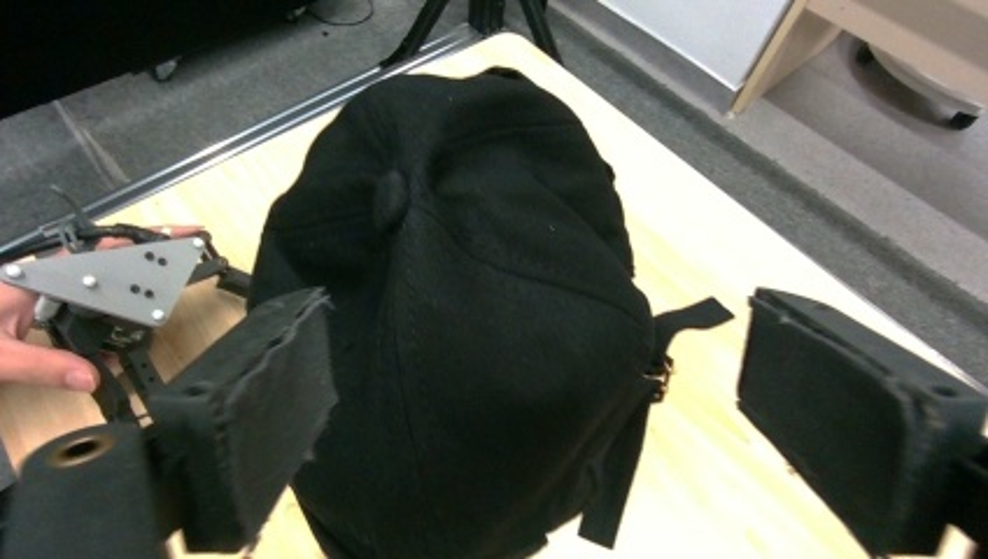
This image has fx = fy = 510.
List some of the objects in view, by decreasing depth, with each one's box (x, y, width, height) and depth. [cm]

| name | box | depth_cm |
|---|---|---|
| chair caster wheel | [149, 58, 28, 24] | 138.5 |
| wooden furniture | [0, 35, 960, 524] | 36.1 |
| black baseball cap | [249, 70, 406, 489] | 13.8 |

